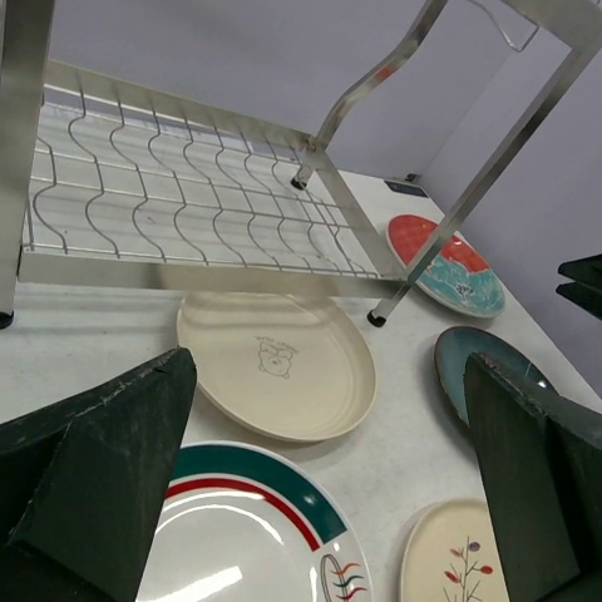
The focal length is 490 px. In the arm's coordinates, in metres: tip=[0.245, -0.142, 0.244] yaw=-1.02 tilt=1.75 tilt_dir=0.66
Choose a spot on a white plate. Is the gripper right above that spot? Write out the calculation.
White plate: pixel (449, 565)
Where the gripper would land: below the image
Offset right in the image ≈ 0.234 m
Offset up in the image ≈ 0.076 m
Image right, in the arm's axes = (cos(yaw), sin(yaw)) = (cos(-1.02), sin(-1.02)) = (0.523, -0.852)
Image up, in the arm's axes = (-sin(yaw), cos(yaw)) = (0.852, 0.523)
Move = offset right × image right + offset up × image up = 0.234 × (0.523, -0.852) + 0.076 × (0.852, 0.523) = (0.187, -0.160) m
Target = tip + move = (0.245, -0.142) + (0.187, -0.160) = (0.432, -0.302) m
Distance to move = √(0.187² + (-0.160)²) = 0.246 m
Lined up (within 0.02 m)? 0.246 ≥ 0.02, so no
